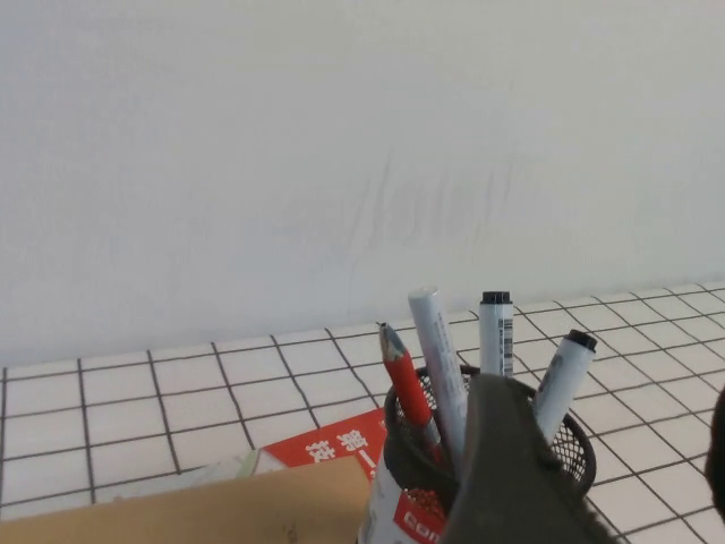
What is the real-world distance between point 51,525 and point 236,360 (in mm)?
184

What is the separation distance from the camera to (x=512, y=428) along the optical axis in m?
0.091

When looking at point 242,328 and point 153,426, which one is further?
point 242,328

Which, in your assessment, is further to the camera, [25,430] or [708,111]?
[708,111]

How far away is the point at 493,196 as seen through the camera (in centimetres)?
56.1

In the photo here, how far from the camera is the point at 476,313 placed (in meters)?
0.609

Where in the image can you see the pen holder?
(574, 440)

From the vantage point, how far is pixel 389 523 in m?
0.276

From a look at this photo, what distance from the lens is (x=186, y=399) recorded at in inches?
18.52

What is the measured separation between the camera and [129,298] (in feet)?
1.616

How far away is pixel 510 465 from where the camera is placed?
0.081 metres

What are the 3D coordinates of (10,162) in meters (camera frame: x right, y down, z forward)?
(-0.212, -0.070, 0.417)

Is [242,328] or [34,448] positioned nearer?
[34,448]

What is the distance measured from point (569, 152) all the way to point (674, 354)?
0.648 ft

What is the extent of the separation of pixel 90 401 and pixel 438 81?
0.327 meters

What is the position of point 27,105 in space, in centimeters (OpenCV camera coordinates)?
(-19.7, -10.1, 40.5)

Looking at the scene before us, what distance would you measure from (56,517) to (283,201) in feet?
0.808

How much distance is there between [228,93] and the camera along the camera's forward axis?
0.444 metres

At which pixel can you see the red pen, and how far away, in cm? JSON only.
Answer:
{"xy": [402, 374], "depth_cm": 26.5}
